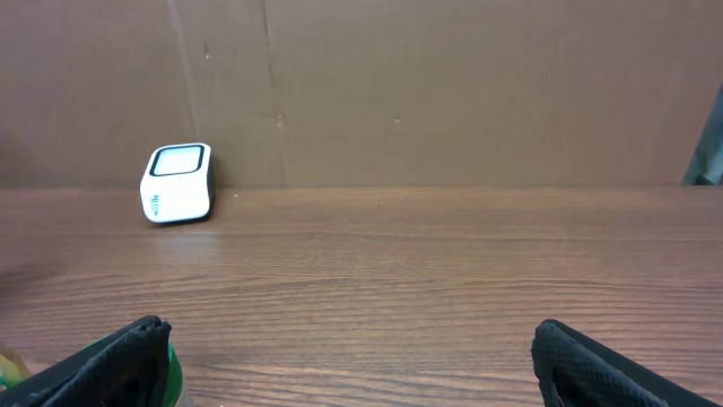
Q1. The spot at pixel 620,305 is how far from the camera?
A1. About 35.0 cm

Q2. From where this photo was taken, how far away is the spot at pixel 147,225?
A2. About 53.2 cm

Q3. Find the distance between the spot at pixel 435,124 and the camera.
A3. About 57.5 cm

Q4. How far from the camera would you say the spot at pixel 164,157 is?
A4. About 55.3 cm

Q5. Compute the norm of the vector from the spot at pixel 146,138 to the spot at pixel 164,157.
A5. About 11.4 cm

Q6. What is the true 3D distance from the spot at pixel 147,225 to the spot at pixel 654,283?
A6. About 63.8 cm

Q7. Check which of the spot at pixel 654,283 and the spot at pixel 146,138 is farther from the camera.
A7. The spot at pixel 146,138

